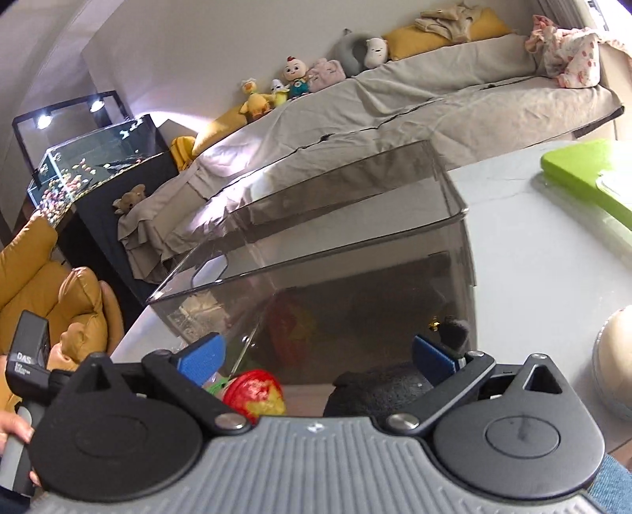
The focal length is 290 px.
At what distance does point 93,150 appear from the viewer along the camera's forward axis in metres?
1.26

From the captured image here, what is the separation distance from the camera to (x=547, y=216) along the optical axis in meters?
0.30

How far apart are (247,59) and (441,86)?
1.16 metres

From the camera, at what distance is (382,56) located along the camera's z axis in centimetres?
125.3

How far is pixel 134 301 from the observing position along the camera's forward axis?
4.318ft

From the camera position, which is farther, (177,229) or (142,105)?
(142,105)

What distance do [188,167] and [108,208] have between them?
668 millimetres

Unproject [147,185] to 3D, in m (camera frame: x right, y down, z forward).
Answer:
(-1.031, -0.488, 1.529)

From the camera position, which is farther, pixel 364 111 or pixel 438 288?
pixel 364 111

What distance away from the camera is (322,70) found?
1.39 m

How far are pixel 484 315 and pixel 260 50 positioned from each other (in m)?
1.86

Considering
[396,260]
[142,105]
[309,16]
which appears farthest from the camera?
[142,105]

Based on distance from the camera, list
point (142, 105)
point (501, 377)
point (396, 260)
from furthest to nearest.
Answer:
point (142, 105) > point (396, 260) > point (501, 377)

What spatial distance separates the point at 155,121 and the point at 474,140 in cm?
205.8

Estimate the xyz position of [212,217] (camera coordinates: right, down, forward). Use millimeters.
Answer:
(-435, -202, 1171)

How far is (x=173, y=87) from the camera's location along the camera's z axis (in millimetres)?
1590

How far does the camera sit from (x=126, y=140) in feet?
5.12

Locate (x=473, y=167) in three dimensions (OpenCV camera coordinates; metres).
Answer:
(0.325, -0.204, 0.523)

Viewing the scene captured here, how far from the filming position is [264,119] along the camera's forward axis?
4.851ft

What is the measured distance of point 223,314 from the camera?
0.742ft

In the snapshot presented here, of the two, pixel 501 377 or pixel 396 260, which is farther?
pixel 396 260

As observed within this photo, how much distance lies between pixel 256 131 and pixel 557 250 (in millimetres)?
1584

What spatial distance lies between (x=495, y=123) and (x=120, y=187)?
1.79m
